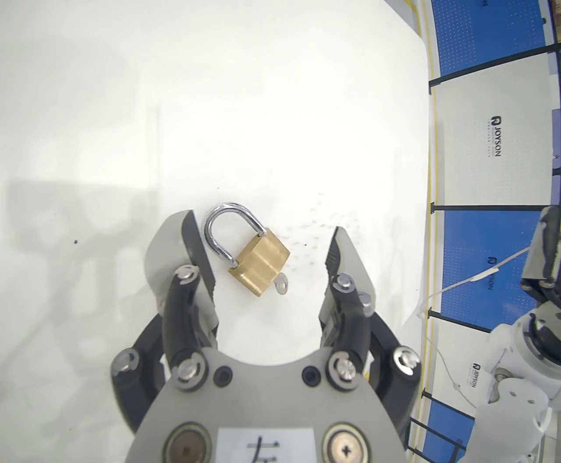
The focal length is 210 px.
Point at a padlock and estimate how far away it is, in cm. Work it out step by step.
Position in the image: (257, 265)
Endpoints: (229, 270), (269, 229)
Size in the image = √((269 - 229)² + (270 - 229)²) = 57 px
Real size ≈ 4.4 cm
Depth = focal length · real size / size in the image = 210 · 4.4 / 57 = 16.2 cm
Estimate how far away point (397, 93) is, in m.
0.307
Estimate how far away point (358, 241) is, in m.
0.273
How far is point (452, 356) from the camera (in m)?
2.844
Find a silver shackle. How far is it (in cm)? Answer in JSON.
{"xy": [222, 208], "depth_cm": 14.8}
